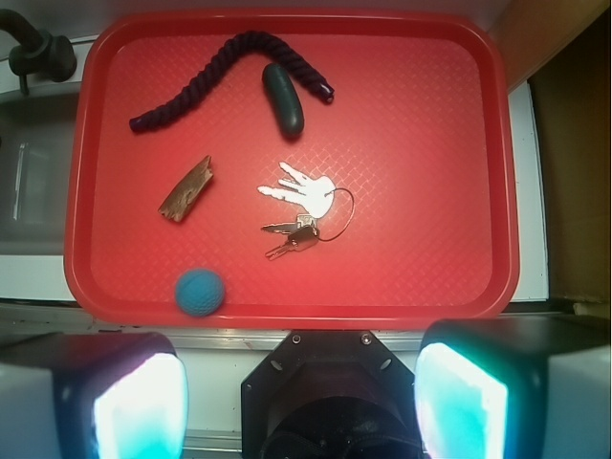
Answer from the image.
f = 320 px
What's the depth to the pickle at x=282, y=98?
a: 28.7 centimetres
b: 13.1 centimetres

a

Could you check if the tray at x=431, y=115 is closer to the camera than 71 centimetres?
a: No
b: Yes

b

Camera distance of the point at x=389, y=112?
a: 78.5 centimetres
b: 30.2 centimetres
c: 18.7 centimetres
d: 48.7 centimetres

b

